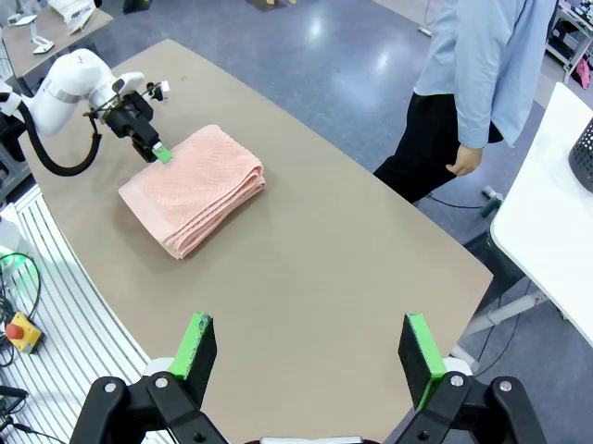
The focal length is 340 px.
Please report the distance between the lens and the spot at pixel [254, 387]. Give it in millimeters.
518 mm.
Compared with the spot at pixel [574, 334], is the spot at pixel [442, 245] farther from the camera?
No.
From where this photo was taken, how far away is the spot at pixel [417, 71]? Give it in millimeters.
2346 mm.
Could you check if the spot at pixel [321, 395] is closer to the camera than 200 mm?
No.
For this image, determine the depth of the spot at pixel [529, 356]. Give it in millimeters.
1371 mm.
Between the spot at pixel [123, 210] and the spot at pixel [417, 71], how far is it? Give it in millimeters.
2461 mm.
